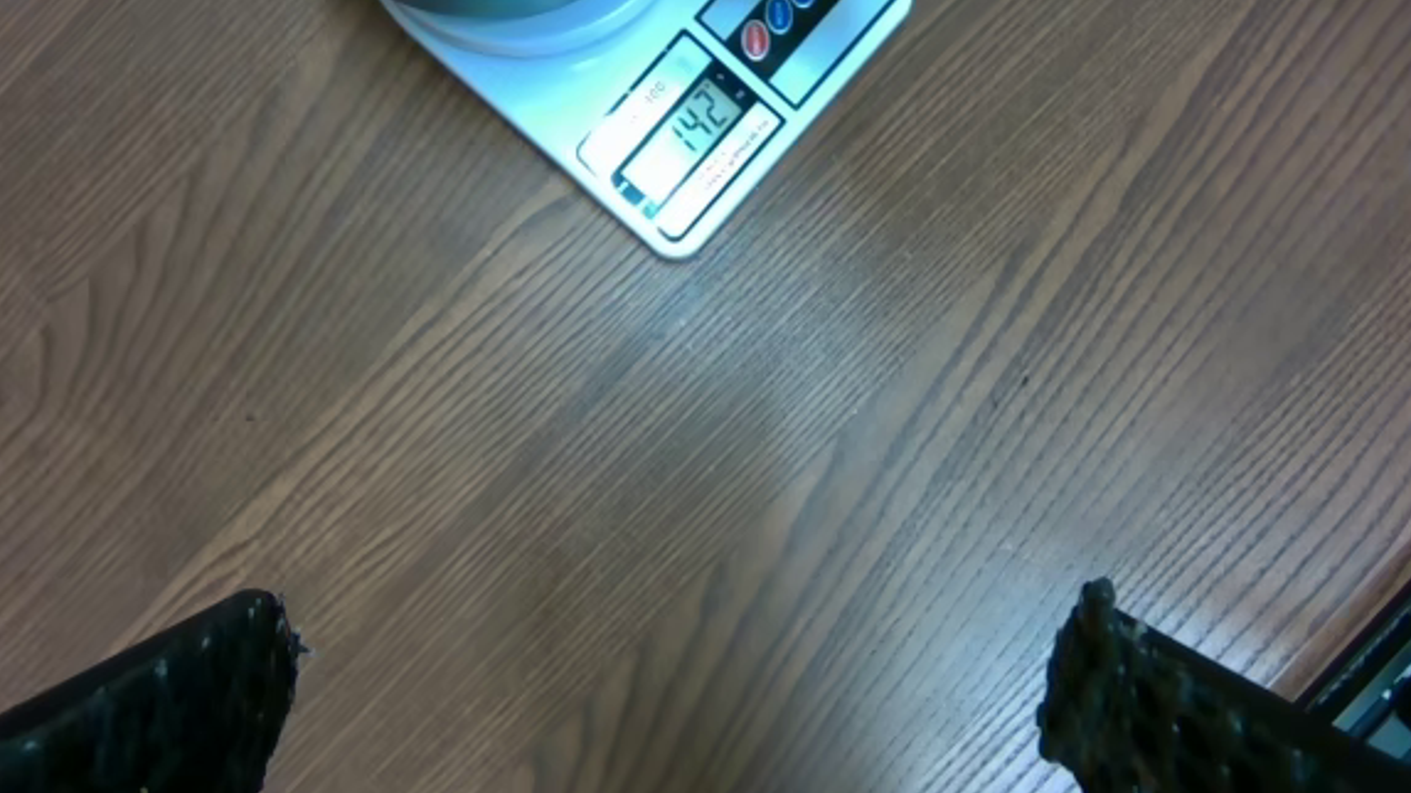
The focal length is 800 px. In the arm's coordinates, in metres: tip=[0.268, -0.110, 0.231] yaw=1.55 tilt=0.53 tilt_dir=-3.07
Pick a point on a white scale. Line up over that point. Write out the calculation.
White scale: at (666, 82)
Where the gripper would land: (708, 476)
Error right in the image: about -0.018 m
Error up in the image: about 0.158 m
Image right, in the arm's axes = (cos(yaw), sin(yaw)) = (cos(1.55), sin(1.55)) = (0.021, 1.000)
Image up, in the arm's axes = (-sin(yaw), cos(yaw)) = (-1.000, 0.021)
Move = error right * image right + error up * image up = -0.018 * (0.021, 1.000) + 0.158 * (-1.000, 0.021) = (-0.158, -0.015) m
Goal = tip + move = (0.268, -0.110) + (-0.158, -0.015) = (0.110, -0.125) m
Distance to move = sqrt((-0.158)^2 + (-0.015)^2) = 0.159 m
Lined up before moving (within 0.02 m)? 0.159 >= 0.02, so no
